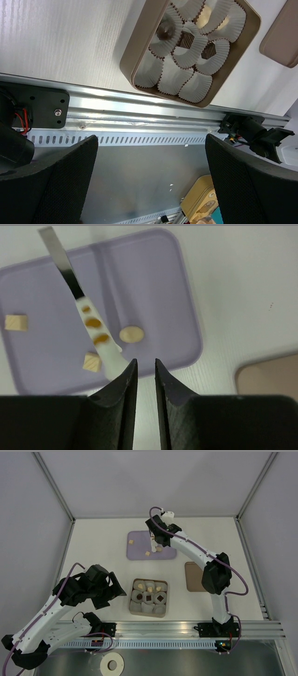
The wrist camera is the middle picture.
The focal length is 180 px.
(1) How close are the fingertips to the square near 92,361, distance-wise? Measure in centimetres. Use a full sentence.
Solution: Right now, the square near 92,361 is 15.9 centimetres from the gripper tips.
